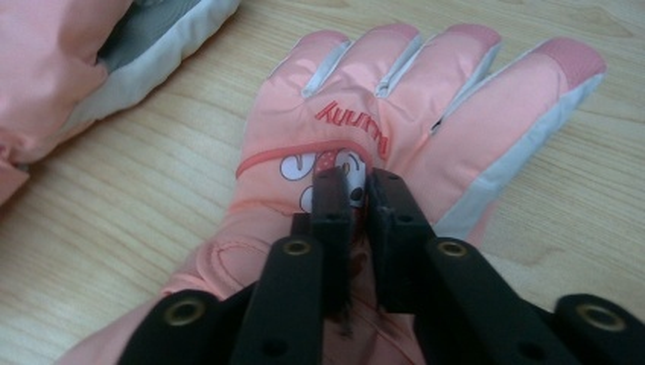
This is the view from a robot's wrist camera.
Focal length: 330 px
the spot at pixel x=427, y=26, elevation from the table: 0.0cm
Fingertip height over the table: 2.4cm
